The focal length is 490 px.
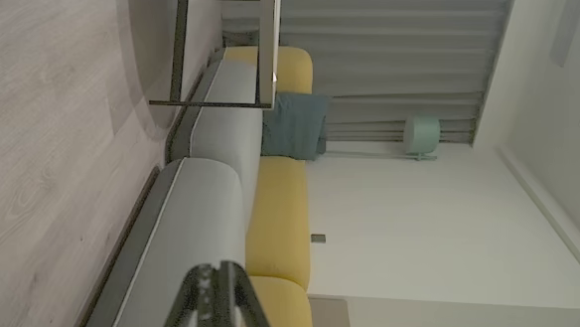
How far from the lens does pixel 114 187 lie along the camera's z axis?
1.371m

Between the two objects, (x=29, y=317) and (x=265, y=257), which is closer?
(x=29, y=317)

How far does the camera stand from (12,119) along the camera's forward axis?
830 mm

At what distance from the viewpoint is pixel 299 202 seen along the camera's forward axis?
281.4 centimetres

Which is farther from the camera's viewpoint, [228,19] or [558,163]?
[558,163]

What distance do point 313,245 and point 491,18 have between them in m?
2.433

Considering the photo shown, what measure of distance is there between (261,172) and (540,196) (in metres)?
2.344

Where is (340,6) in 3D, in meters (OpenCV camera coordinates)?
(0.376, -1.238, 4.047)

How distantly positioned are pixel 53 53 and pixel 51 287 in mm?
503

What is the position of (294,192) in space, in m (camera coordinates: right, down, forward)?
(0.018, 0.171, 2.902)

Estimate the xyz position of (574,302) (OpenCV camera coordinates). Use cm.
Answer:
(168.9, 83.6, 300.8)

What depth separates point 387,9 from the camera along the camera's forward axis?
4.097 meters

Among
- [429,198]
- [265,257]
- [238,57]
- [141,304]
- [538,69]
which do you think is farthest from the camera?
[538,69]

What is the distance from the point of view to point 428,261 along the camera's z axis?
319.2 centimetres

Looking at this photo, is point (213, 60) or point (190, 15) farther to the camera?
point (213, 60)

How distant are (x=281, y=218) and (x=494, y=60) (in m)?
2.677

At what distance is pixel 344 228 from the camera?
3.434 m

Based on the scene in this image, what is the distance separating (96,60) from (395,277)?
2.341m

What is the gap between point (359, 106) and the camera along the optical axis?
4.389 metres

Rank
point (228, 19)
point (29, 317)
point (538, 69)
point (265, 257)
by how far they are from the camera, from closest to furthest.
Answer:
point (29, 317) → point (265, 257) → point (228, 19) → point (538, 69)

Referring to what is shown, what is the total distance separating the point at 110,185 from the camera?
133.7 centimetres

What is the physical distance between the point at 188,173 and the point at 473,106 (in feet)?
11.164

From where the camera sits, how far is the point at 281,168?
314.1 cm
